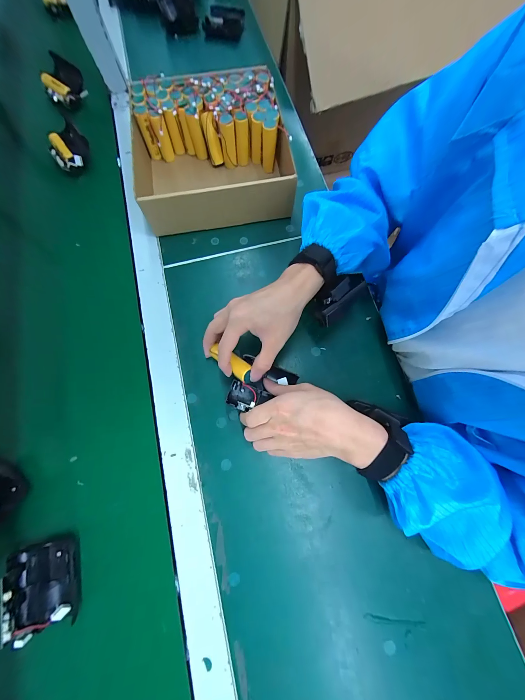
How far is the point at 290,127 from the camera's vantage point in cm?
48.0

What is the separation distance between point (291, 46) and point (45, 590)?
0.939 m

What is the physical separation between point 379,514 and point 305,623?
5.54 inches

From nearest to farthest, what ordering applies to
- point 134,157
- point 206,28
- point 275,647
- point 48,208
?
1. point 275,647
2. point 134,157
3. point 206,28
4. point 48,208

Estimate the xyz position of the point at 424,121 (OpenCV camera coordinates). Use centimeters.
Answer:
(15.8, -22.3, 25.2)

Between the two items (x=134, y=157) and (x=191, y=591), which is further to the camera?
(x=134, y=157)

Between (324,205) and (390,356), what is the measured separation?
0.220 metres

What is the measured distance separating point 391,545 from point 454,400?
7.23 inches

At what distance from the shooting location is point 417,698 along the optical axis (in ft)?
0.911

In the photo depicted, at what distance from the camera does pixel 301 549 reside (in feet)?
1.002

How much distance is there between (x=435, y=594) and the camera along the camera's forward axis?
0.295 metres

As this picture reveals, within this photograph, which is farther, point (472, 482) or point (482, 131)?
point (472, 482)

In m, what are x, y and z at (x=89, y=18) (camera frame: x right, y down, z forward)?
(-0.283, -0.541, 0.405)

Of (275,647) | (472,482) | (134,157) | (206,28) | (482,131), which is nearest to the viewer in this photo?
(482,131)

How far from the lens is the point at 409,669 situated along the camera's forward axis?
283 mm

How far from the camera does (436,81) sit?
0.827 feet

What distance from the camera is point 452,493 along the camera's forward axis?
232 millimetres

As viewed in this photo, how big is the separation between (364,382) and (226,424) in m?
0.196

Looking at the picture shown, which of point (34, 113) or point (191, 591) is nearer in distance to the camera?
point (191, 591)

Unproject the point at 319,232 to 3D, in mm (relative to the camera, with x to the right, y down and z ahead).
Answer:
(66, -138, 301)

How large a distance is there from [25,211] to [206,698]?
1.080 meters

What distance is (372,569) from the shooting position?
0.302 metres

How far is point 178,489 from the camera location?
0.317 meters
